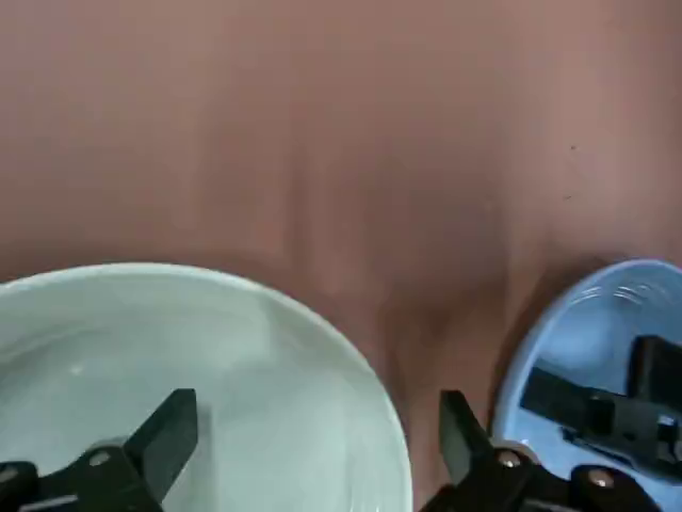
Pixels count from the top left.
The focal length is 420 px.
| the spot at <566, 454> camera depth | 22.3 centimetres. |
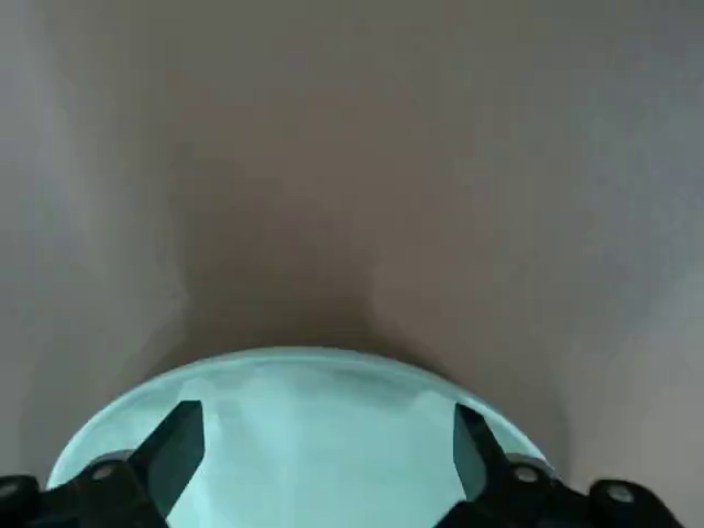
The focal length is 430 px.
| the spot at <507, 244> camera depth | 13.7 centimetres. |
